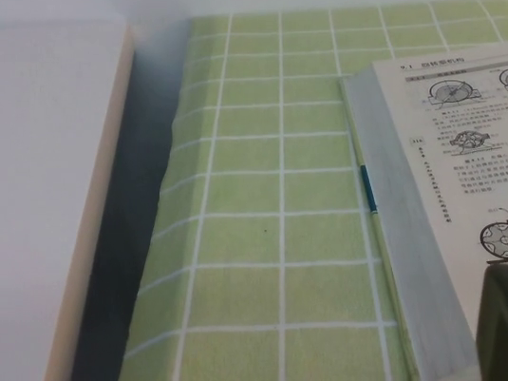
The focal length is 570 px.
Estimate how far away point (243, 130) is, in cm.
43.0
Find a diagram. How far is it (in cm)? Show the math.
Location: (446, 91)
Opposite edges: (429, 94), (475, 89)
Apparent size = sqrt((475 - 429)^2 + (94 - 89)^2) = 46 px
True size: about 3.3 cm
Distance from the camera = focal length * true size / apparent size = 570 * 3.3 / 46 = 40.9 cm
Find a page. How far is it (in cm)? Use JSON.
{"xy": [500, 124], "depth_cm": 38.0}
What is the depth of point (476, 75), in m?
0.431
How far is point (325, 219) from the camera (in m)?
0.351
